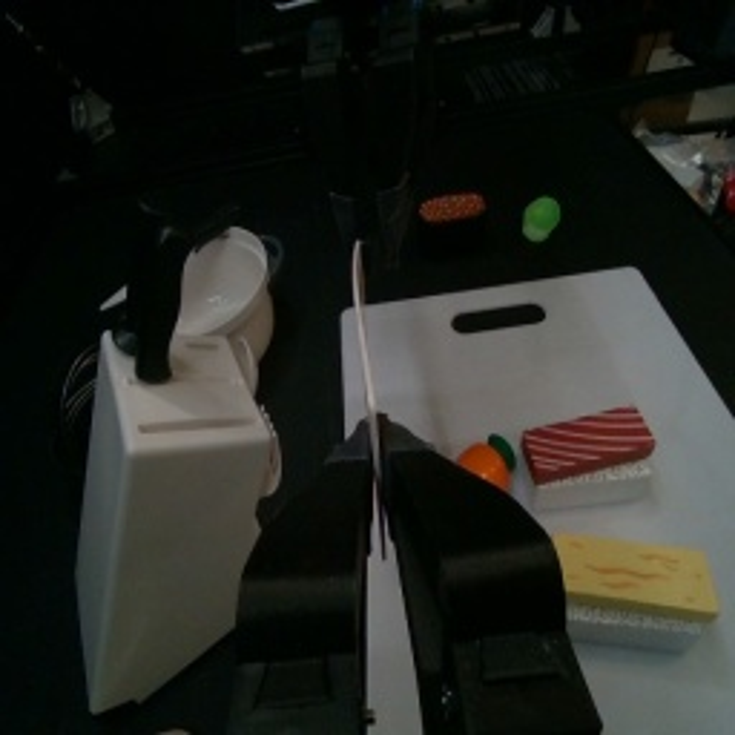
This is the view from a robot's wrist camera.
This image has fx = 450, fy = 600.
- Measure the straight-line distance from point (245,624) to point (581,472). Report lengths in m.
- 0.280m
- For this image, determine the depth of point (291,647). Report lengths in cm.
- 6.9cm
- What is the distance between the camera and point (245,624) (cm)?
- 6.9cm
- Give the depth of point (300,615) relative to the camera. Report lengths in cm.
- 7.0cm
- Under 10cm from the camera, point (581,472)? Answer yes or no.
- No
